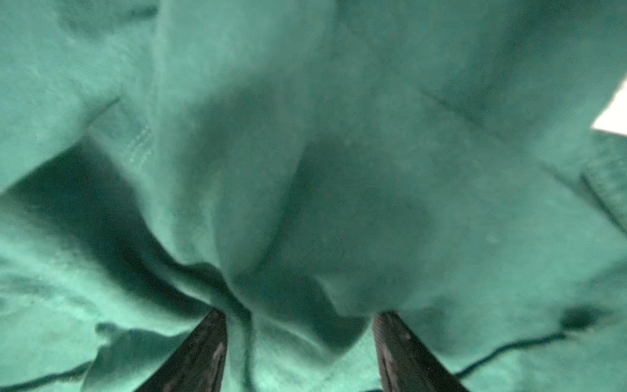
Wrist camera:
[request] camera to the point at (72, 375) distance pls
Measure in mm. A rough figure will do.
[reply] 112
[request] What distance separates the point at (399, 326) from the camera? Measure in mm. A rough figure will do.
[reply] 78
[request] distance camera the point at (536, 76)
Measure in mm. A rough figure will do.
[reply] 65
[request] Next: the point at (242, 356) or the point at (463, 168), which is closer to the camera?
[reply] point at (463, 168)
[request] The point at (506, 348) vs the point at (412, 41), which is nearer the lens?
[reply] point at (412, 41)
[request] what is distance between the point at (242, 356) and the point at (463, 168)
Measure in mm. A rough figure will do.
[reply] 114
